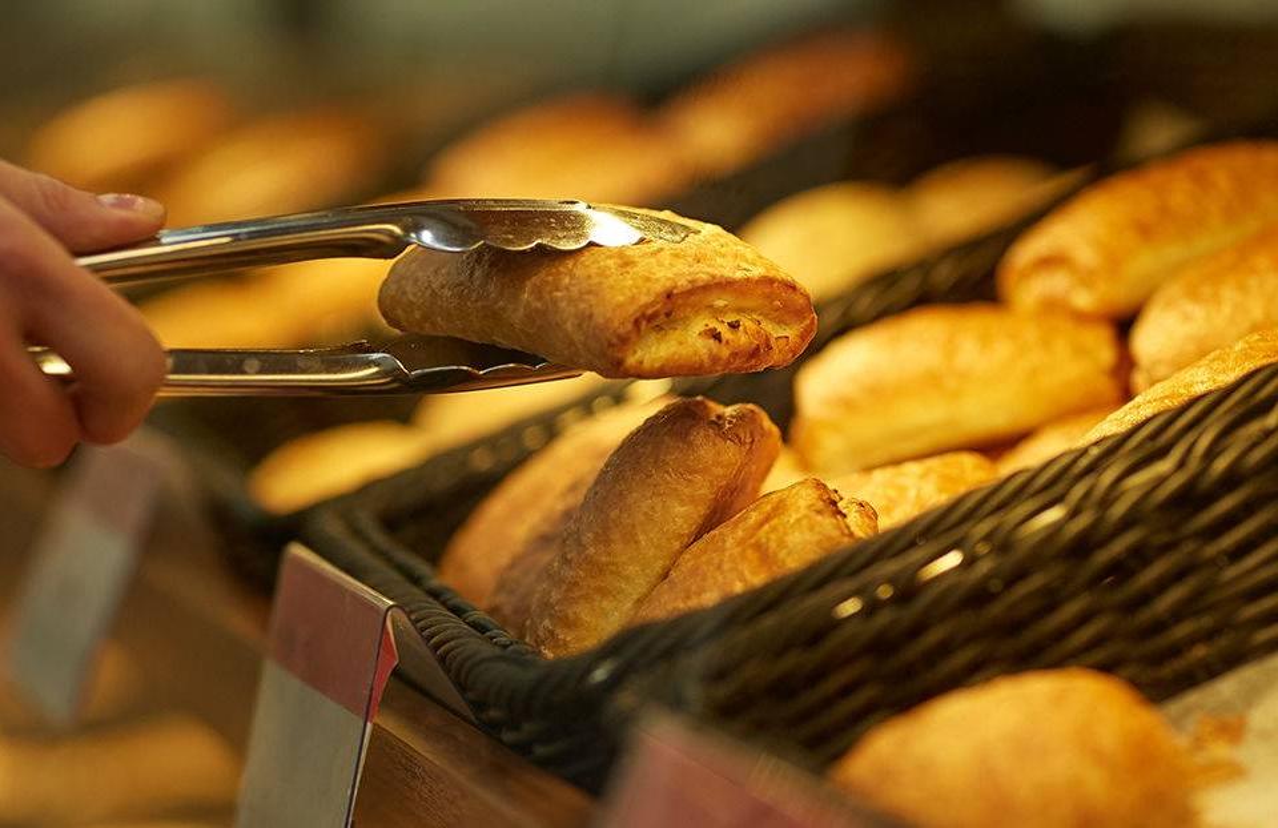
**How wide is the metal tongs, for grasping purposes?**
about 0.045 meters

**distance from camera to the metal tongs?**
about 0.563 meters

